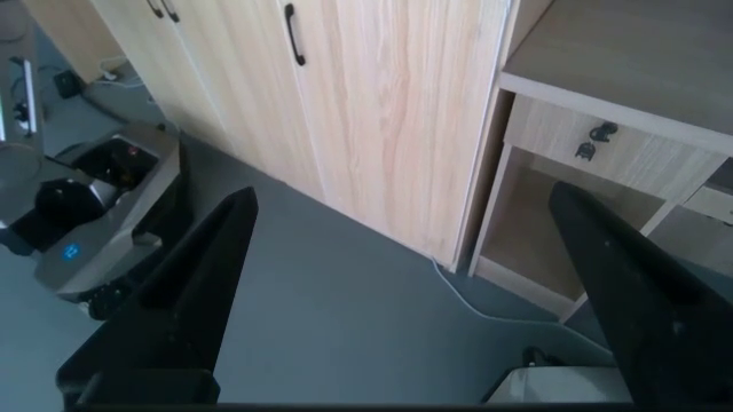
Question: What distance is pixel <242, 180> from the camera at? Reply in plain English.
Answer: It's roughly 119.3 cm from the lens.

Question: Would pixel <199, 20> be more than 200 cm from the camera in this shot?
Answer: Nope

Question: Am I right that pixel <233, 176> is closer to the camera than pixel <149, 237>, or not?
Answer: Nope

